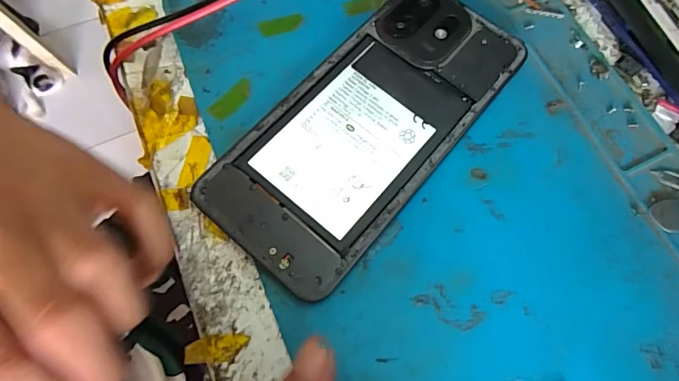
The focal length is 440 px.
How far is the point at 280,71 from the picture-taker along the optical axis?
221mm

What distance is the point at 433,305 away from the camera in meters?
0.182

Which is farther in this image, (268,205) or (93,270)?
(268,205)

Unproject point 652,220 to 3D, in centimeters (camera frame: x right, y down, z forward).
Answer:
(14.0, 1.4, 18.7)

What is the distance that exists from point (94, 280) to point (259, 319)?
0.064 metres

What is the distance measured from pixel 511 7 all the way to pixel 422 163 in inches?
4.35

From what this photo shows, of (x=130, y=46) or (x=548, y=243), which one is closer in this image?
(x=548, y=243)

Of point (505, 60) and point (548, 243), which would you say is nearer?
point (548, 243)

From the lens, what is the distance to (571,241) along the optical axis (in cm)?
18.8

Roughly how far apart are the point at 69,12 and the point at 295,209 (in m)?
1.656

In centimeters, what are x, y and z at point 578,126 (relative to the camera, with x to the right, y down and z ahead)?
(11.6, -3.1, 20.4)

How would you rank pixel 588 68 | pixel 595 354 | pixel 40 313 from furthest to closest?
pixel 588 68
pixel 595 354
pixel 40 313

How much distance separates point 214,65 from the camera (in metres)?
0.224

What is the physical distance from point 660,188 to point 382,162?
0.426 feet

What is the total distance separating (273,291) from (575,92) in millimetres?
172

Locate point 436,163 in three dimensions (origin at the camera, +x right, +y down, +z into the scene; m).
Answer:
(0.043, -0.012, 0.194)

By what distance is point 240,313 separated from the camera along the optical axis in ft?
0.611

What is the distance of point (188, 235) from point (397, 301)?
3.67 inches

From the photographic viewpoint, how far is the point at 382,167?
194 mm

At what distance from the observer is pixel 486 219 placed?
193 millimetres

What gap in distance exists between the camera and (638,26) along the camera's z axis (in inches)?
8.50

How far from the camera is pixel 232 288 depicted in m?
0.190

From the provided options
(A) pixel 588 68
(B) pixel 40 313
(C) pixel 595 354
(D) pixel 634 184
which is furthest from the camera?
(A) pixel 588 68
